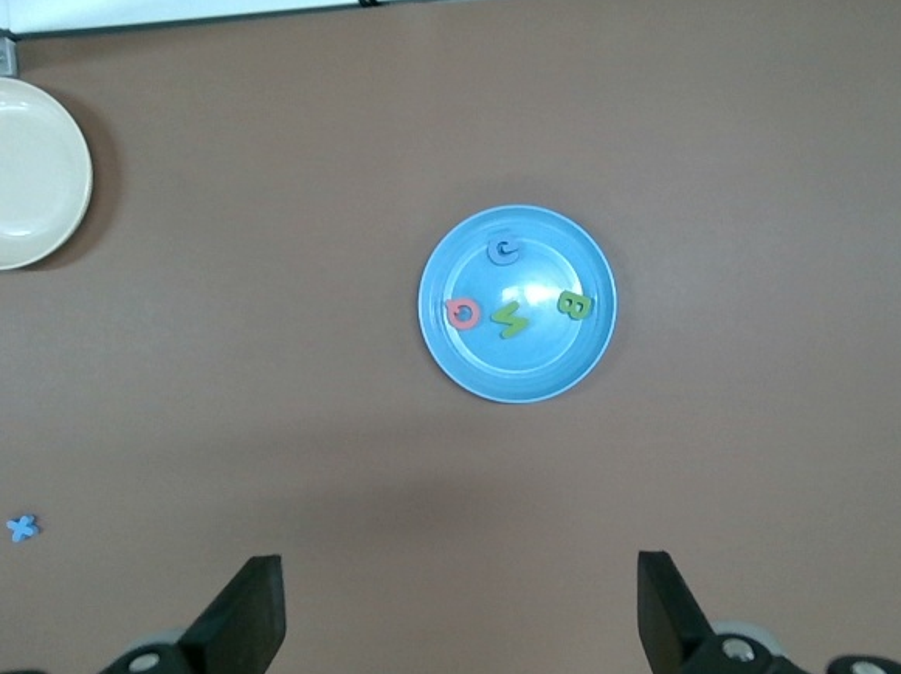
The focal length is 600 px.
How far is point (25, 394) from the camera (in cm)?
64.1
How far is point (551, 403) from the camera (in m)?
0.624
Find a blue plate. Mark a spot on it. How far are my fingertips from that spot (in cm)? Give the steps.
Where the fingertips would meet: at (460, 563), depth ≈ 16.4 cm
Blue plate: at (518, 292), depth ≈ 62.1 cm
Forward = object depth - fingertip depth = 62.1 - 16.4 = 45.7 cm
Right of the fingertips ≈ 3.0 cm
Down from the fingertips ≈ -11.4 cm
Distance = √(forward² + right² + down²) = √(45.7² + 3.0² + (-11.4)²) = 47.2 cm
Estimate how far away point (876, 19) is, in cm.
61.5
